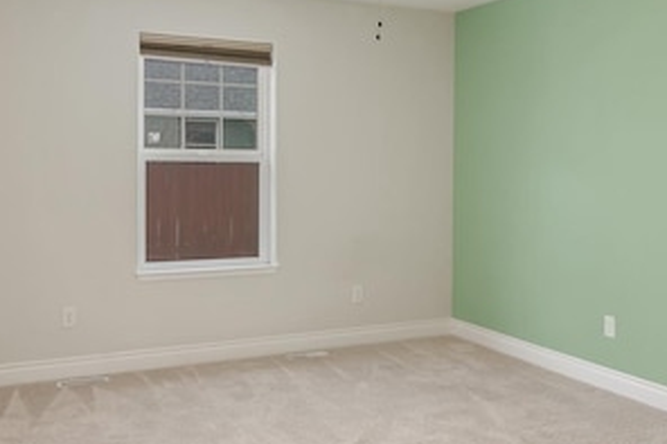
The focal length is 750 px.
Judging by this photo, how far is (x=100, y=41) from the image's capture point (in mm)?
4539

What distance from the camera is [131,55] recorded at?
462 cm

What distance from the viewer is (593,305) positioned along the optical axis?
14.8 ft

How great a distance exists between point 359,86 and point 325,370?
6.59ft

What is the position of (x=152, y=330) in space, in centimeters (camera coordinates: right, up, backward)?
(-115, -68, -483)

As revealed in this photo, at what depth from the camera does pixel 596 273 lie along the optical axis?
4.49m

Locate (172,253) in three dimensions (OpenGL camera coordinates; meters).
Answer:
(-1.07, -0.20, -5.03)

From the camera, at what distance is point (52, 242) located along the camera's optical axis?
453 cm

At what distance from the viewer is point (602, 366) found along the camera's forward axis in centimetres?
447

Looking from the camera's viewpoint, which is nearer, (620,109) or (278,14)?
(620,109)

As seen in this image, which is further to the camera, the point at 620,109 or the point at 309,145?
the point at 309,145

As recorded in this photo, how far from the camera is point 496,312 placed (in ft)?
17.5

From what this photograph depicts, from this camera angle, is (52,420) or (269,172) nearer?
(52,420)

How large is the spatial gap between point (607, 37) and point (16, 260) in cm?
371

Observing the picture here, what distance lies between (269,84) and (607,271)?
251cm

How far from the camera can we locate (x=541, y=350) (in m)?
4.91

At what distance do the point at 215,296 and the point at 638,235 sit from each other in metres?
2.66

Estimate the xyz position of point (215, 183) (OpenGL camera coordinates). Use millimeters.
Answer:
(-805, 270, -5098)

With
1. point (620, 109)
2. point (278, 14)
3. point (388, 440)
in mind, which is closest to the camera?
point (388, 440)

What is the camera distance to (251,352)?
5.11 m

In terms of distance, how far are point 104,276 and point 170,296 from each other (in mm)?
438

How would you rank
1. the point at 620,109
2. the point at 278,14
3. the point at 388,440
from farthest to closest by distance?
1. the point at 278,14
2. the point at 620,109
3. the point at 388,440

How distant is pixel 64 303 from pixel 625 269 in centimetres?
332
